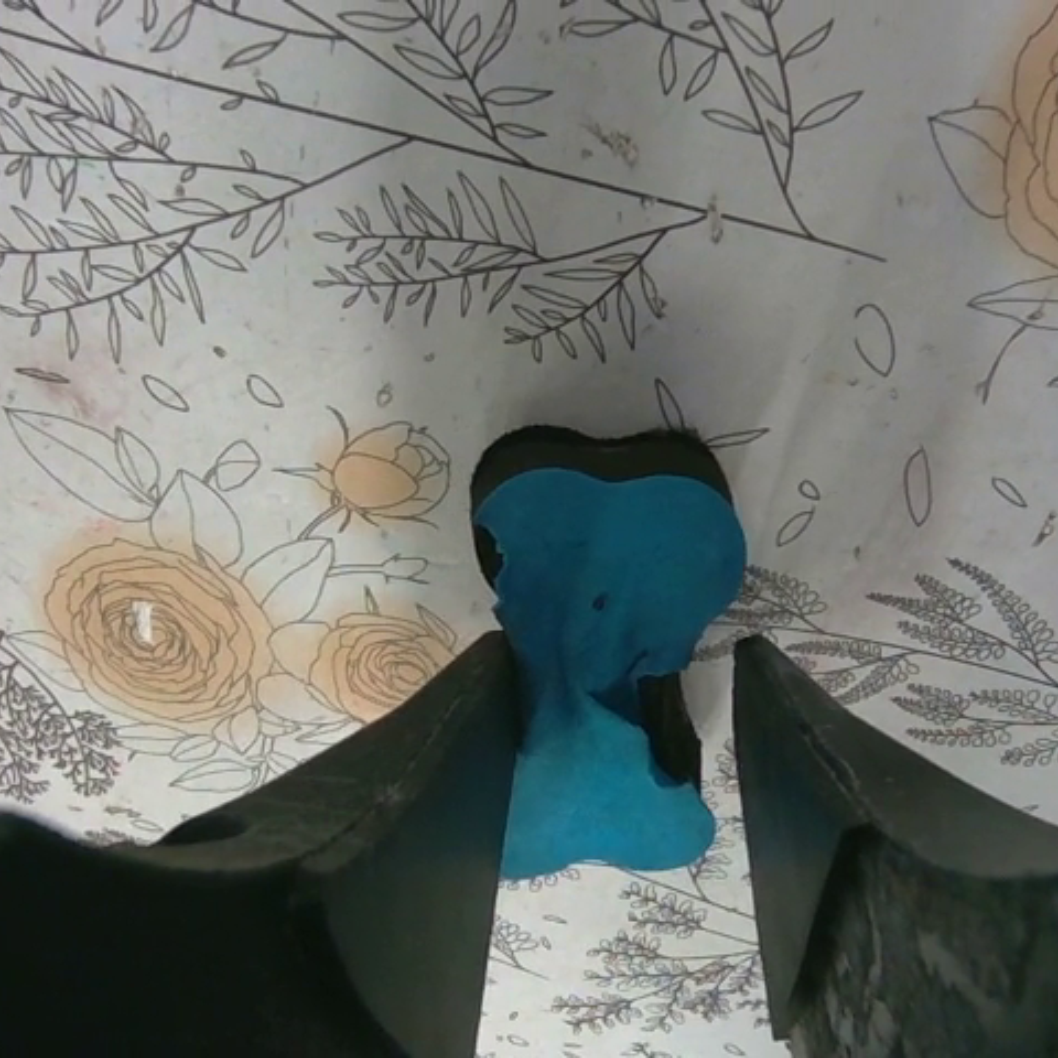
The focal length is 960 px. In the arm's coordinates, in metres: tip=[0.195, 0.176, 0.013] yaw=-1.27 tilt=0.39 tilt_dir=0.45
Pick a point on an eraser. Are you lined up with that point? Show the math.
Eraser: at (611, 585)
Going straight down, the gripper lands at: (622, 651)
Gap right in the picture ≈ -0.001 m
Gap up in the picture ≈ 0.018 m
Picture right, in the arm's axes = (cos(yaw), sin(yaw)) = (cos(-1.27), sin(-1.27)) = (0.296, -0.955)
Picture up, in the arm's axes = (-sin(yaw), cos(yaw)) = (0.955, 0.296)
Move = gap right × picture right + gap up × picture up = -0.001 × (0.296, -0.955) + 0.018 × (0.955, 0.296) = (0.017, 0.006) m
New position = tip + move = (0.195, 0.176) + (0.017, 0.006) = (0.212, 0.182) m
Length of the move = √(0.017² + 0.006²) = 0.018 m
Lined up (within 0.02 m)? 0.018 < 0.02, so yes
